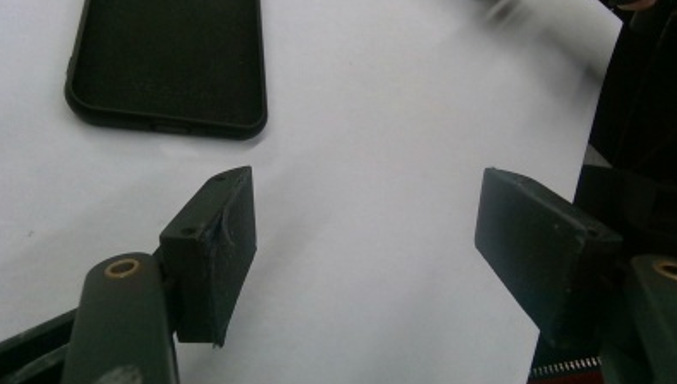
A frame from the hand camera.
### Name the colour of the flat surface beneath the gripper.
The surface is white, with a slightly greyish tint.

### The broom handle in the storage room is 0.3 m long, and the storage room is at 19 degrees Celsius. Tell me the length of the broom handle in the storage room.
The broom handle is 0.3 m long.

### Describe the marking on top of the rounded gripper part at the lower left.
It has a small brass-coloured ring around a hole.

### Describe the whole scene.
Two dark gripper jaws are open above a pale surface, with nothing held between them. A dark phone case lies at the upper left, partly cut off by the top of the photo. There is a blurry shape at the upper right, and dark material beyond the edge of the surface on the right.

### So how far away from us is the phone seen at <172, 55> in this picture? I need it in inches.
approximately 6.7 in

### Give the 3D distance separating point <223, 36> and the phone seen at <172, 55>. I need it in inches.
approximately 1.2 in

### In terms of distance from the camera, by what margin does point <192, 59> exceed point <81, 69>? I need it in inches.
approximately 1.0 in

